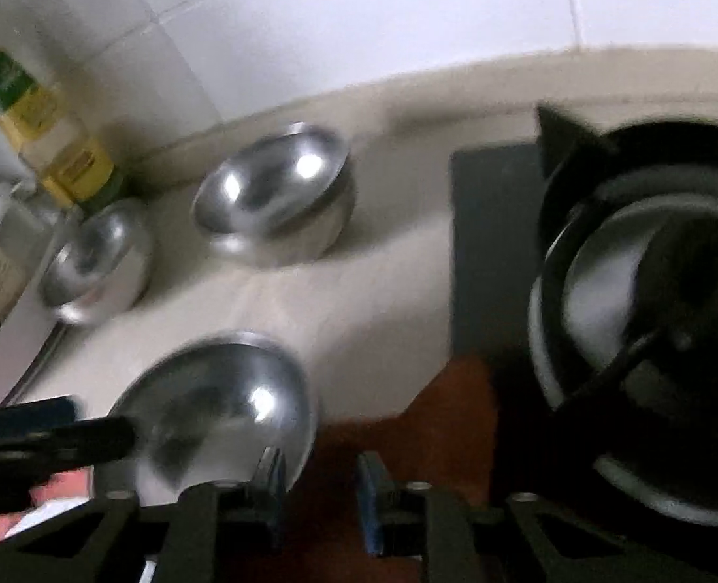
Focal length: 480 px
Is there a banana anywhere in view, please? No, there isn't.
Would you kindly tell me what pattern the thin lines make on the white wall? A grid of tile joints
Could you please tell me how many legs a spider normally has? Eight legs
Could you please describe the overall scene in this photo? This is a slightly blurry, tilted view of a kitchen counter with three shiny metal bowls on it. A black cooking surface with a round pan-like item stands on the right, and a bottle with yellow on it is at the upper left. Dark gripper parts are visible along the bottom edge.
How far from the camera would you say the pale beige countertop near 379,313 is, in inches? 10.9
